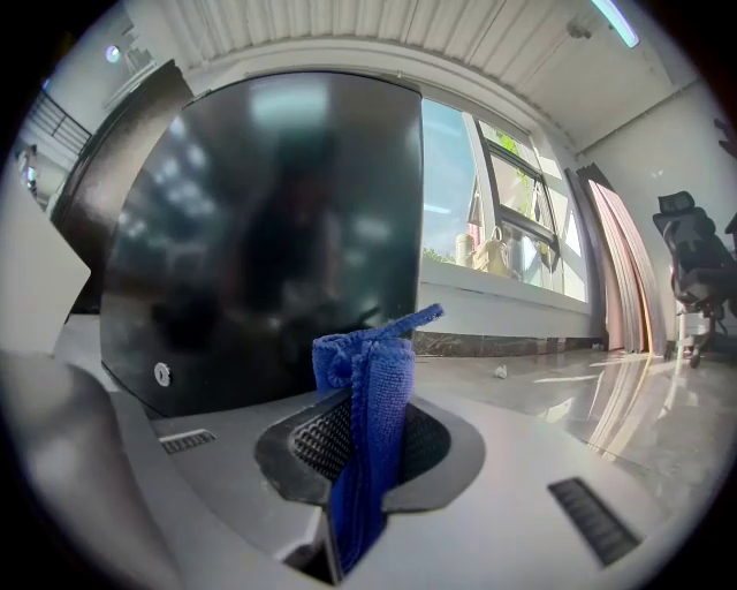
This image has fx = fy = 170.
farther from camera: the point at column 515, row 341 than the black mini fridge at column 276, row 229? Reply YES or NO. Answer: YES
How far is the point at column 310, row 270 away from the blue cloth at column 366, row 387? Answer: 85 millimeters
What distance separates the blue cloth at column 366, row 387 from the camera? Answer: 80 millimeters
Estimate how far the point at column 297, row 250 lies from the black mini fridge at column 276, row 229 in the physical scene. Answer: 23 millimeters
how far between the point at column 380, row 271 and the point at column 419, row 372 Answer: 440 millimeters
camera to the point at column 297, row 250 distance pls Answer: 116 millimeters
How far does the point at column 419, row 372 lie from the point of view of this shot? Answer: 473 millimeters
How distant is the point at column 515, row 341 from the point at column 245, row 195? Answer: 1093 millimeters
